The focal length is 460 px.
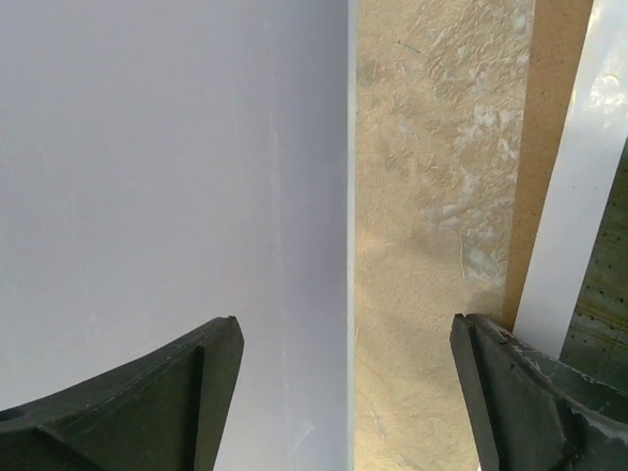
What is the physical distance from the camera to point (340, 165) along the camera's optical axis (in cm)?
20.8

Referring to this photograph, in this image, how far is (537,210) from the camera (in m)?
0.12

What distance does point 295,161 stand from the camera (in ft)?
0.68

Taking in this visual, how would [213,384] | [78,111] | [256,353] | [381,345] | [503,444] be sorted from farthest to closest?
1. [256,353]
2. [381,345]
3. [78,111]
4. [213,384]
5. [503,444]

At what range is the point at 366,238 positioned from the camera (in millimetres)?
175

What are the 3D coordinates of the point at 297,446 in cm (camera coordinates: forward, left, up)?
(27.0, 0.9, -12.5)

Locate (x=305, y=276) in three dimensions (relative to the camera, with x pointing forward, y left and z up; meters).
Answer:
(0.231, 0.003, -0.021)

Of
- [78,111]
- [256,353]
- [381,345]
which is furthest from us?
[256,353]

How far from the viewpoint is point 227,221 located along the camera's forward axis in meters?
0.20

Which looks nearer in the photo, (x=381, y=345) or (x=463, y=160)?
(x=463, y=160)

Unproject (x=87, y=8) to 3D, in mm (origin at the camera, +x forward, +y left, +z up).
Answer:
(151, 68, 69)

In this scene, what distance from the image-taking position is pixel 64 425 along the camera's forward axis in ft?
0.23

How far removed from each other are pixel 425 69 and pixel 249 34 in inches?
3.10

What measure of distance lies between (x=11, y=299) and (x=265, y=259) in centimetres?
9.5

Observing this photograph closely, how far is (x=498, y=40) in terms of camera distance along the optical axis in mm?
116

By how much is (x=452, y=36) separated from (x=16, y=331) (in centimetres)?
16.7

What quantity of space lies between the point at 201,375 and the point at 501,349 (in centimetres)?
7.4

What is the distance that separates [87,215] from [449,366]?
13.6 centimetres

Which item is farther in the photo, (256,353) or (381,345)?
(256,353)

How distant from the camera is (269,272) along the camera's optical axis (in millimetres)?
222

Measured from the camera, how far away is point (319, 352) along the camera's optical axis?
25.1cm

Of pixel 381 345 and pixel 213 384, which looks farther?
pixel 381 345

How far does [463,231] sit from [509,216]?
0.02m
